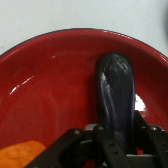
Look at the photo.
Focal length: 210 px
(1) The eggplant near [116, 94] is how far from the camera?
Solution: Somewhere near 19.3 centimeters.
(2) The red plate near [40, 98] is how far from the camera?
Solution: Somewhere near 24.0 centimeters.
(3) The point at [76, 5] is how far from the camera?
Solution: Somewhere near 29.4 centimeters.
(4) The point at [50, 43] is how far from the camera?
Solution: Somewhere near 23.5 centimeters.
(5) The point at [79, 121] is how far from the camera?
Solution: Somewhere near 22.8 centimeters.
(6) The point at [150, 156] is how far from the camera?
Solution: Somewhere near 11.1 centimeters.
